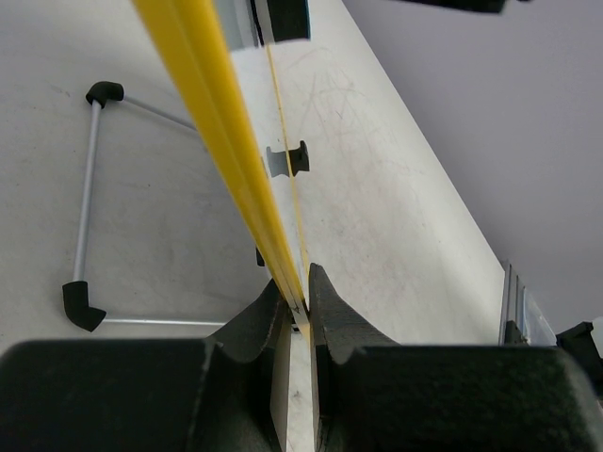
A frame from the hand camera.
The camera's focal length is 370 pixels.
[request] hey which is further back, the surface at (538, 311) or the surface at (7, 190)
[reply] The surface at (538, 311)
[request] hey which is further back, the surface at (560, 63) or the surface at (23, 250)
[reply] The surface at (560, 63)
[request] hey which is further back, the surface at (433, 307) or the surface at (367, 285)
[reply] The surface at (433, 307)
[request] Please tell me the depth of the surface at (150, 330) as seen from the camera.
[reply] Roughly 8.0 inches
